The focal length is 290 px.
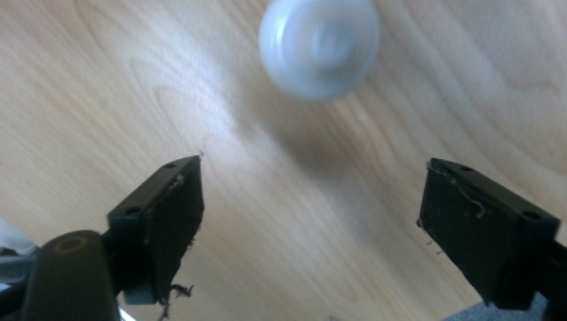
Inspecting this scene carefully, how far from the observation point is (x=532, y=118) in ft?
0.411

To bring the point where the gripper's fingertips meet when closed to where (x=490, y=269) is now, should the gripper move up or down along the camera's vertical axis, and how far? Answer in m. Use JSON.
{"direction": "down", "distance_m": 0.020}

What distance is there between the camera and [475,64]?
118mm

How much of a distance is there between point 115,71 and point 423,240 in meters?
0.170

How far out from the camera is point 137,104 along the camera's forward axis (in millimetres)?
133

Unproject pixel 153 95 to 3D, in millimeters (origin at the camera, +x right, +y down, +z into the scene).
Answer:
(-59, -29, 131)

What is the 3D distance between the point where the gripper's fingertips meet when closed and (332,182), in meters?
0.034

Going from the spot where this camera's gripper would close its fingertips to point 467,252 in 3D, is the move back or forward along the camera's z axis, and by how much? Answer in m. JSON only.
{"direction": "back", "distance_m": 0.035}

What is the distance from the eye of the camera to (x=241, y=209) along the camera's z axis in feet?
0.495

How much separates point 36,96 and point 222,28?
0.095 metres

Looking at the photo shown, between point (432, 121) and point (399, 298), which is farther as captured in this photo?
point (399, 298)

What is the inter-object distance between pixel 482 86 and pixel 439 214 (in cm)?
6.7

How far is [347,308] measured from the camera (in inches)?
6.81

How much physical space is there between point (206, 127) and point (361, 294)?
0.421 feet

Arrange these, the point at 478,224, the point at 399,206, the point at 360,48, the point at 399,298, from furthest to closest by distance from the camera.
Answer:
the point at 399,298 > the point at 399,206 > the point at 360,48 > the point at 478,224

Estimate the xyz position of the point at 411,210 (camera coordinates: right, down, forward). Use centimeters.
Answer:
(6.4, 2.5, 14.6)

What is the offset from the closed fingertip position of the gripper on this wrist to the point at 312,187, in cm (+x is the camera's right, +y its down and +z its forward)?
(0.6, 0.7, 3.2)

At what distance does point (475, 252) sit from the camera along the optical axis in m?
0.074

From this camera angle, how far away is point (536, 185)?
5.39 inches

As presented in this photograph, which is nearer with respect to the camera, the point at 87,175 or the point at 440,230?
the point at 440,230

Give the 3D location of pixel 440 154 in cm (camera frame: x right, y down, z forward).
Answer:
(7.3, -0.3, 13.4)

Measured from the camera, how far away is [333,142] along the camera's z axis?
0.135 meters

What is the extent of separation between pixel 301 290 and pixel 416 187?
0.088 m

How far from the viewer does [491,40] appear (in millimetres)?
115

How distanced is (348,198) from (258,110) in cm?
6.2

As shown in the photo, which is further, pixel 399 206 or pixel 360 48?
pixel 399 206

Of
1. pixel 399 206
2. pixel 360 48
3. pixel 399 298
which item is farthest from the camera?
pixel 399 298
